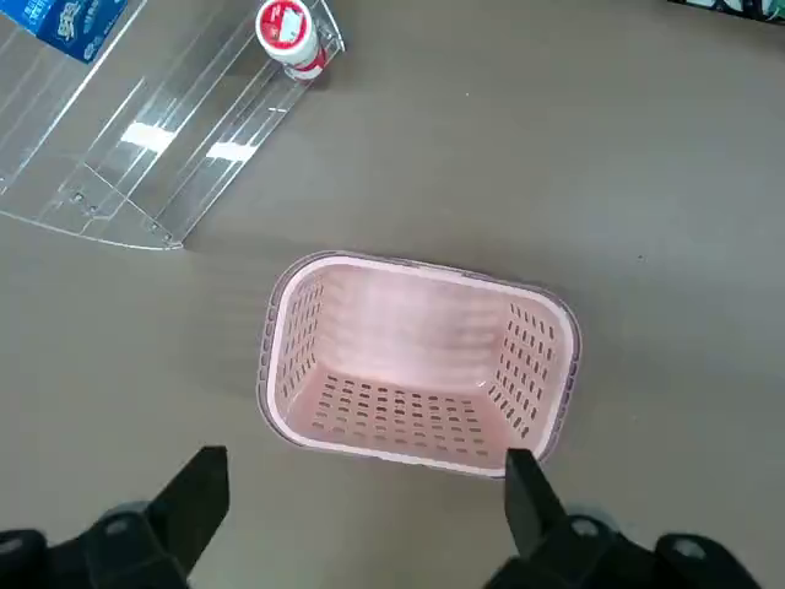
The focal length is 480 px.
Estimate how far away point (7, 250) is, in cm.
59.4
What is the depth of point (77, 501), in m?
0.660
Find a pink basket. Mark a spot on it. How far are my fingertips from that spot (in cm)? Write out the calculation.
Where the fingertips would meet: pixel (369, 455), depth ≈ 15.6 cm
Pink basket: pixel (399, 361), depth ≈ 62.7 cm
Ahead = object depth - fingertip depth = 62.7 - 15.6 = 47.1 cm
Right of the fingertips ≈ 1.4 cm
Down from the fingertips ≈ 2.8 cm
Distance = sqrt(ahead^2 + right^2 + down^2) = sqrt(47.1^2 + 1.4^2 + 2.8^2) = 47.2 cm
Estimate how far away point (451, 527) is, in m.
0.681
